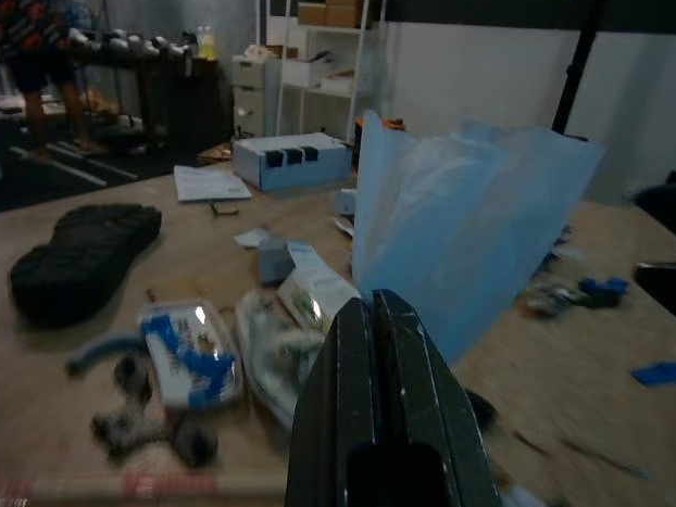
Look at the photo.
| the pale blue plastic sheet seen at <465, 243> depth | 121 mm |
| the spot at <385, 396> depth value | 75 mm |
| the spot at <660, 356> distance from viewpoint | 358 mm |
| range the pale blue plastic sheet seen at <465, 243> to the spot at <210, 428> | 208 mm |
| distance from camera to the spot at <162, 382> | 273 mm |
